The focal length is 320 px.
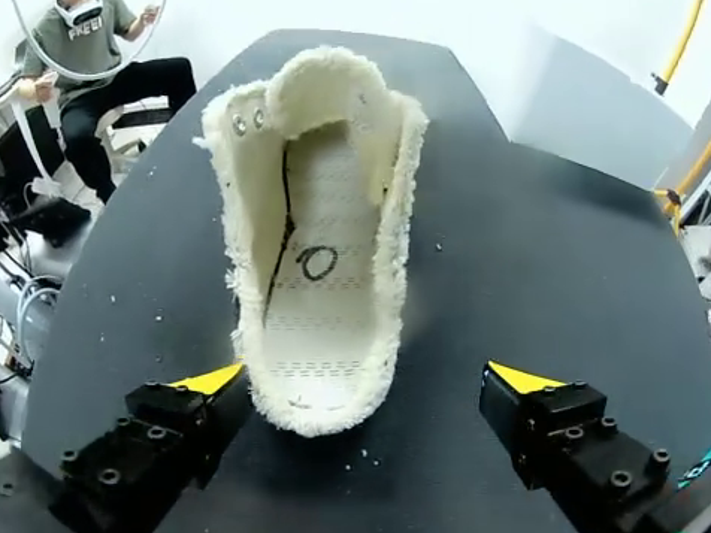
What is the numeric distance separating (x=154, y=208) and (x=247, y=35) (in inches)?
60.40

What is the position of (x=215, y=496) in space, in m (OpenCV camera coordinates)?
(-0.070, 0.114, 0.113)

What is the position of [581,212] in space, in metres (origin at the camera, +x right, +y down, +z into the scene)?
(0.228, -0.054, 0.254)

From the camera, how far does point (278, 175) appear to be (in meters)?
0.179

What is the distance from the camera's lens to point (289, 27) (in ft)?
3.809

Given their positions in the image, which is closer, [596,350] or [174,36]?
[596,350]

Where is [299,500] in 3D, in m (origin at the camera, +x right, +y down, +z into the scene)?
(-0.028, 0.112, 0.118)

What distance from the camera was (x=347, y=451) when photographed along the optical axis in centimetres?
13.5

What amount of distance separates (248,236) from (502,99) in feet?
1.171

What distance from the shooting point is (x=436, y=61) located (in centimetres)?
44.2

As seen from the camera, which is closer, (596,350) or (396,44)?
(596,350)

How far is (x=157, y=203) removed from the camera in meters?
0.210

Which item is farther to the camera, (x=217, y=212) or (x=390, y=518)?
(x=217, y=212)

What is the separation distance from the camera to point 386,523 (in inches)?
4.51

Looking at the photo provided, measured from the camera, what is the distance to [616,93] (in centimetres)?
21.7

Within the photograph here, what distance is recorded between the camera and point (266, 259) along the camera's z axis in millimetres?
160

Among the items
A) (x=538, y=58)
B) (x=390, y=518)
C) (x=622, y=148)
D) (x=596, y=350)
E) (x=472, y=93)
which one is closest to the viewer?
(x=390, y=518)

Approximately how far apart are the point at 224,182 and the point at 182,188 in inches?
5.47

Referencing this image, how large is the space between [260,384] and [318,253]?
0.094 m

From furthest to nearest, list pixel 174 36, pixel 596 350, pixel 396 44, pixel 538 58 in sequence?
pixel 174 36 → pixel 396 44 → pixel 538 58 → pixel 596 350

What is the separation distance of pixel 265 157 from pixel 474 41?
0.460 meters

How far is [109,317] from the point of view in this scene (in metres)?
0.155

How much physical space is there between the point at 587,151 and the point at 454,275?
28.4cm
